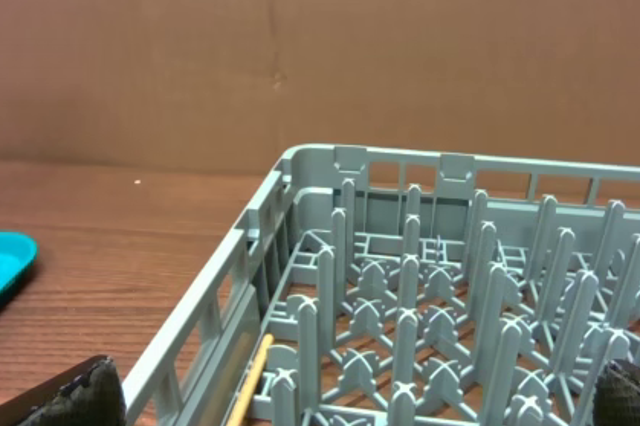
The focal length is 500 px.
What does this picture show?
A grey plastic dish rack with upright pegs sits on a brown wood-grain surface, with a thin wooden stick inside it and part of a turquoise object at the left edge.
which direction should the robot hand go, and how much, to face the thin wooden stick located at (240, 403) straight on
Left by 7 cm, then down by 15 cm.
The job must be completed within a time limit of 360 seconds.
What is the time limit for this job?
The time limit is 360 seconds.
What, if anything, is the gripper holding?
Nothing visible
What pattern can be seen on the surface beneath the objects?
It has a brown wood-grain pattern with darker streaks.
